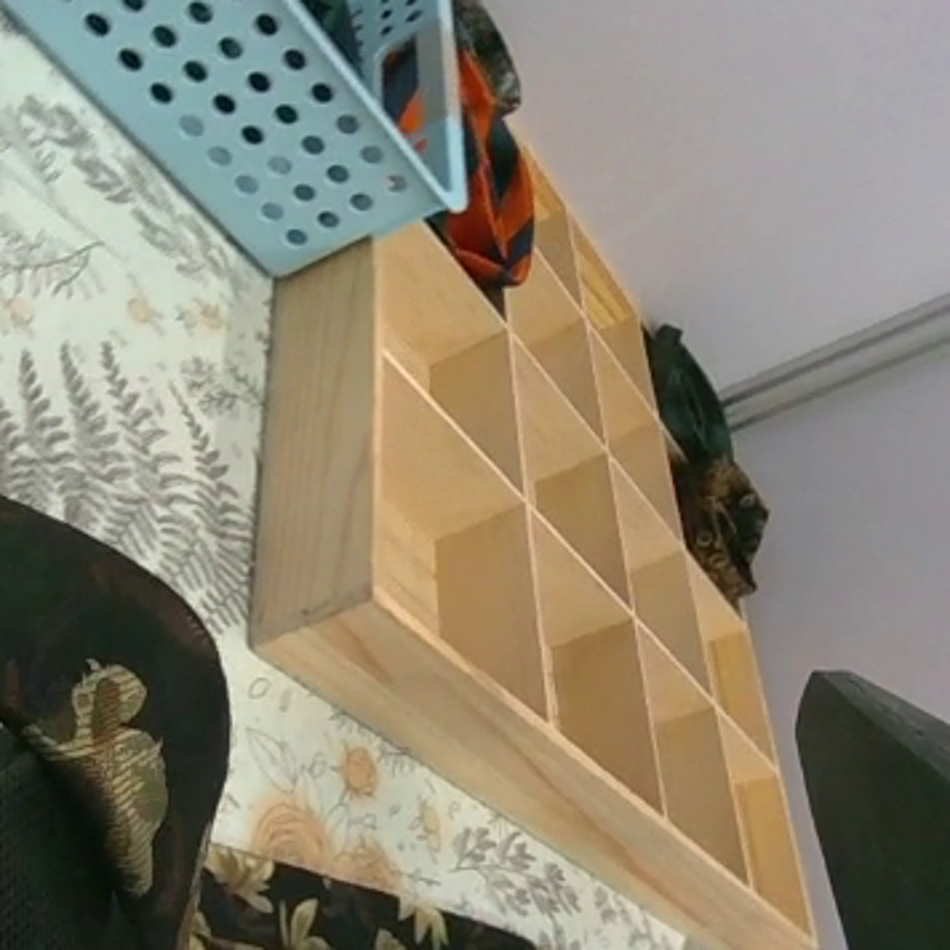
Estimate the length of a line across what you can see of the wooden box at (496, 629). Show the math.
True span ≈ 28.1 cm
Edge pixels: (363, 243), (577, 861)
Apparent span = sqrt((577 - 363)^2 + (861 - 243)^2) = 654 px
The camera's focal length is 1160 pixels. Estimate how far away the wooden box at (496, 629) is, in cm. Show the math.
Depth = focal length * true span / apparent span = 1160 * 28.1 / 654 = 49.8 cm
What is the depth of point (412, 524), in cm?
49.5
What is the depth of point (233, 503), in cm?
39.4
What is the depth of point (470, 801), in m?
0.465
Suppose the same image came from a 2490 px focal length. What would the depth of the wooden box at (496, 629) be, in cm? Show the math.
Depth = focal length * true span / apparent span = 2490 * 28.1 / 654 = 107.0 cm
